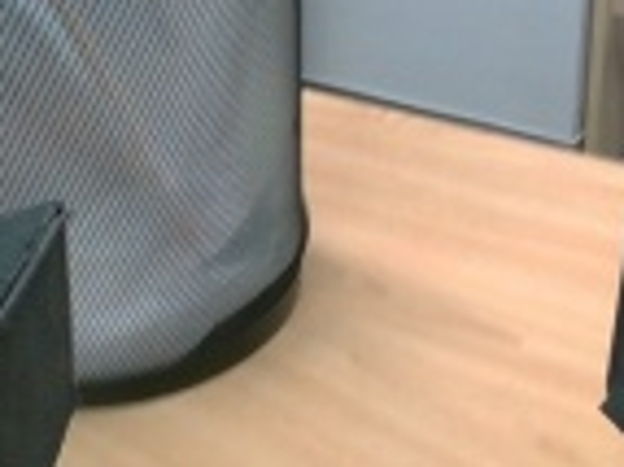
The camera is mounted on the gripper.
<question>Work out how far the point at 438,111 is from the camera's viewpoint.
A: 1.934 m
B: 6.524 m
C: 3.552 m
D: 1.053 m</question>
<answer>A</answer>
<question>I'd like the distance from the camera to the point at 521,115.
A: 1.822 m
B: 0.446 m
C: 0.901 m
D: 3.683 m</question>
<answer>A</answer>
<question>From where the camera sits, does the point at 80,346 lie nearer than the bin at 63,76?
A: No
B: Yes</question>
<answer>A</answer>
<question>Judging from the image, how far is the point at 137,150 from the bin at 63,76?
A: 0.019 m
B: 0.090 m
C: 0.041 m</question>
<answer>C</answer>
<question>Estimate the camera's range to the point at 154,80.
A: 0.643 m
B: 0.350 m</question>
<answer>B</answer>
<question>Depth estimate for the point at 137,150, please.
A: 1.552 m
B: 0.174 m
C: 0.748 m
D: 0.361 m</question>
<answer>D</answer>
